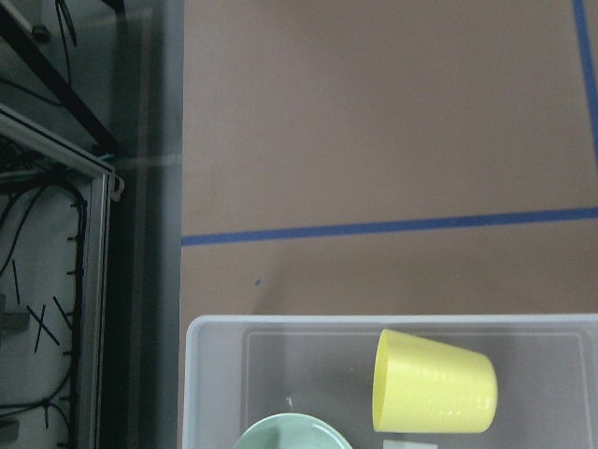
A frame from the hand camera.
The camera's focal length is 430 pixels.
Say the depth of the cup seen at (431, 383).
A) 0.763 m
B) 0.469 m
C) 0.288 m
C) 0.288 m
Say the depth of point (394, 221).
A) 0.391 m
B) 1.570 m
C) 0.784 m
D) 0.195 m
A) 0.391 m
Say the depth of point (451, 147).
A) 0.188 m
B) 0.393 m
B) 0.393 m
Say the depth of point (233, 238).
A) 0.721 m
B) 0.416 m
B) 0.416 m
